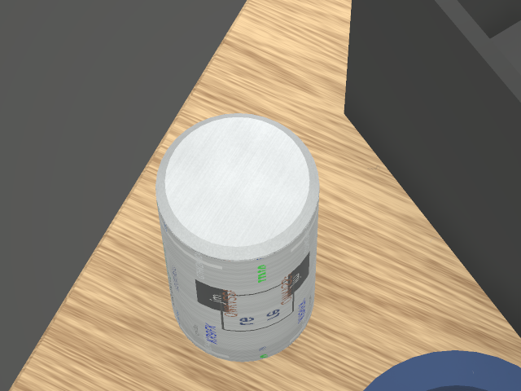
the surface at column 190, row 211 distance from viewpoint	27.1 inches.
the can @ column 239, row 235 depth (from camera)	26.9 inches.
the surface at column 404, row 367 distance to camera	30.0 inches.
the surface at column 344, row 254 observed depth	32.0 inches.
